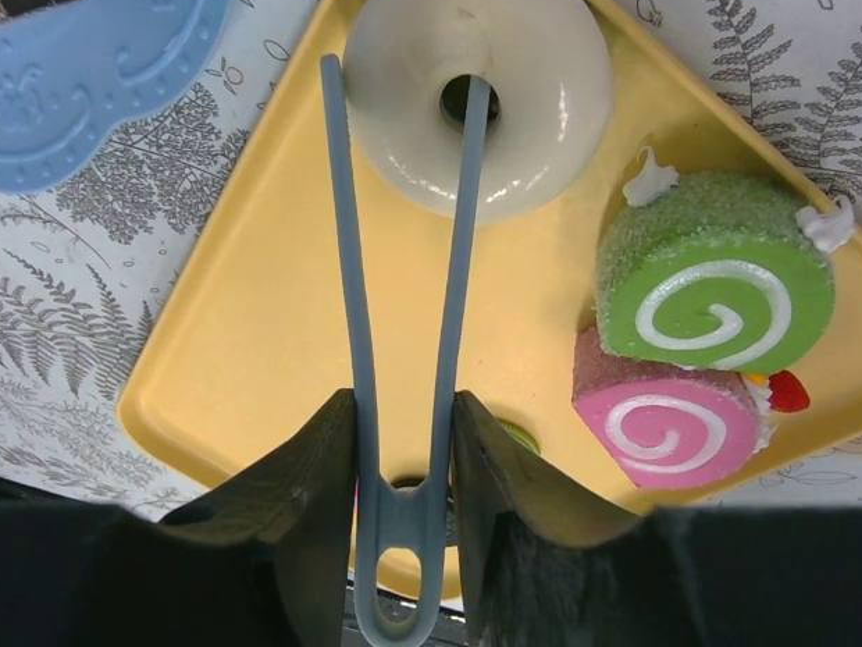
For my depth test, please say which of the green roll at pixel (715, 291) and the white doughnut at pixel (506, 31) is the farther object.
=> the green roll
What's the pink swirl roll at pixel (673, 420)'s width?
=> 5.9 cm
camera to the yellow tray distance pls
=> 27.7 cm
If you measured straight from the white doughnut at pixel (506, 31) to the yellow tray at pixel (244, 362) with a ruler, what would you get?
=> 19.4 cm
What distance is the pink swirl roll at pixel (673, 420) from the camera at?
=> 19.0 cm
